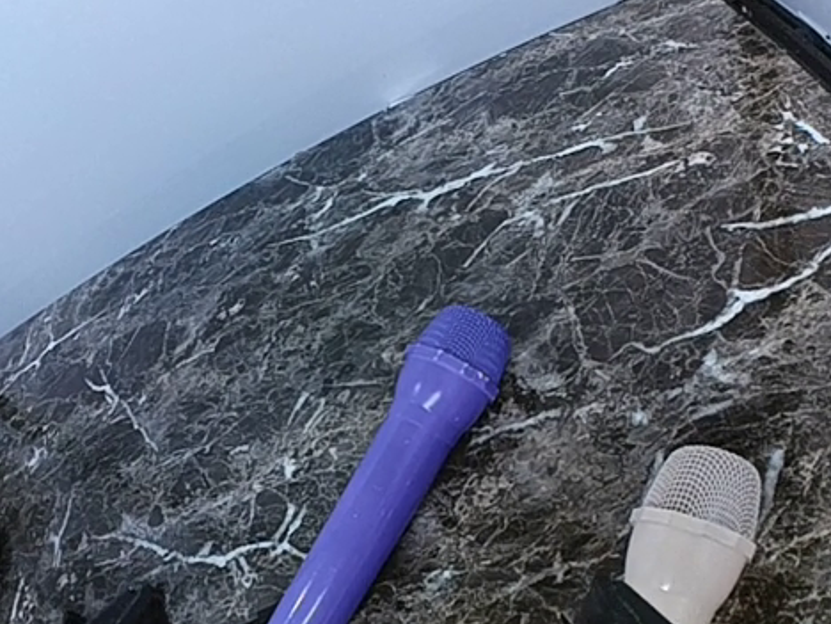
(1) If the two were slid sideways, each keeping its distance from the camera, until they overlapped in the picture, which of the beige microphone at (696, 521) or the purple microphone at (455, 363) would be on top?
Solution: The beige microphone.
(2) If a person looks straight into the lens, is the purple microphone at (455, 363) on their right side relative to the beige microphone at (696, 521)?
Solution: Yes.
(3) In standard pixel coordinates, does the purple microphone at (455, 363) have a smaller x-coordinate than the beige microphone at (696, 521)?
Solution: Yes.
